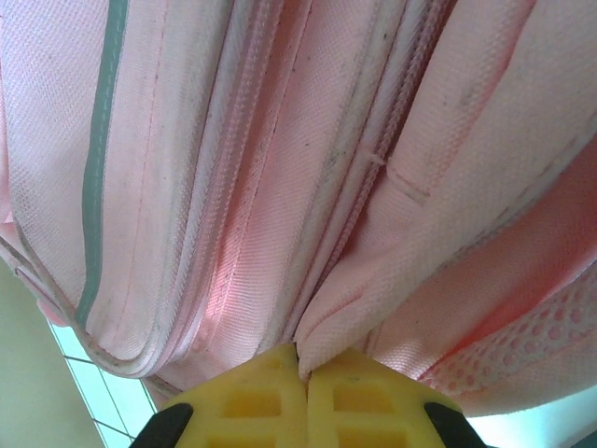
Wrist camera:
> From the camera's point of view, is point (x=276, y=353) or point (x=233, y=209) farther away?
point (x=233, y=209)
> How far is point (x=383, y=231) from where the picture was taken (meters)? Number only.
0.084
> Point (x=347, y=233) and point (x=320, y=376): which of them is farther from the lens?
point (x=347, y=233)
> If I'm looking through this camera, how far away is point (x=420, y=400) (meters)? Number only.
0.062
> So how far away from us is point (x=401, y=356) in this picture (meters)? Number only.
0.096
